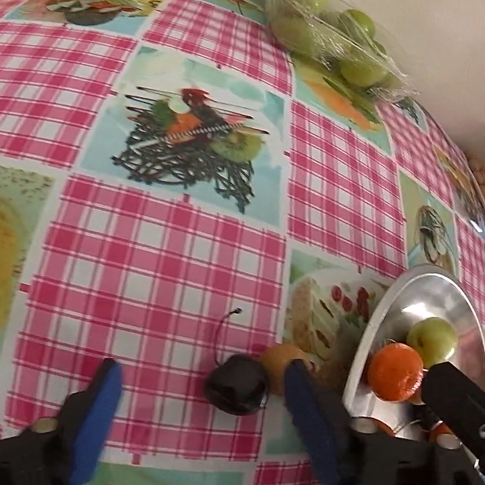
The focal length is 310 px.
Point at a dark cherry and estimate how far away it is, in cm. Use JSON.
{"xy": [237, 383], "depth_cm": 12.5}
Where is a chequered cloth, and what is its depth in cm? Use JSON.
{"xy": [138, 276], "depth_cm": 14.2}
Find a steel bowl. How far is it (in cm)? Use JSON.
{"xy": [426, 291], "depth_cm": 19.0}
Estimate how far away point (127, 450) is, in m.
0.123
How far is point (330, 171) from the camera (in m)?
0.203
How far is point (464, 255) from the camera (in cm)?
26.8
